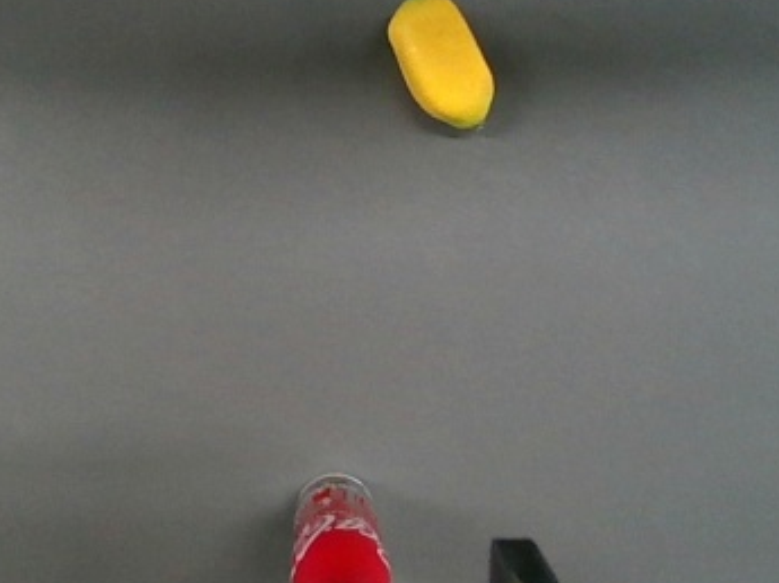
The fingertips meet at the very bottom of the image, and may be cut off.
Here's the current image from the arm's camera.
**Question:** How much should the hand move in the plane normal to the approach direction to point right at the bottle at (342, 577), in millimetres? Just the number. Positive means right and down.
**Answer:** (38, 131)

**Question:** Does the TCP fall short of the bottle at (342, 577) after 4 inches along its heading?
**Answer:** yes

